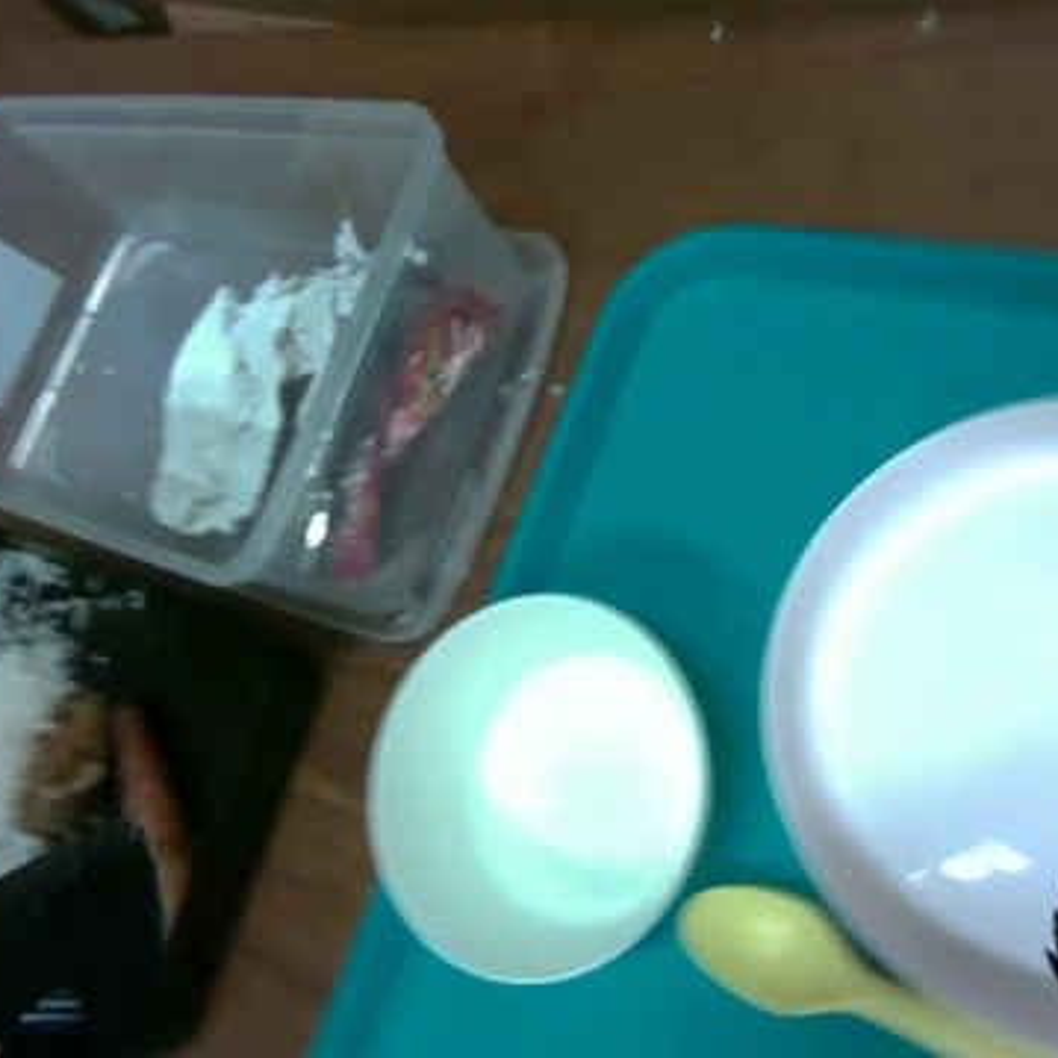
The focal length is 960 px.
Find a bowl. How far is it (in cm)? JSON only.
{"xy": [540, 750], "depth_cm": 34.2}
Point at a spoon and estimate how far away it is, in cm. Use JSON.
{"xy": [764, 941], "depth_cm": 28.9}
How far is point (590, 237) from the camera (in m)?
0.42
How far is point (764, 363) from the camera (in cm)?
36.9
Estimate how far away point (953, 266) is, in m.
0.35
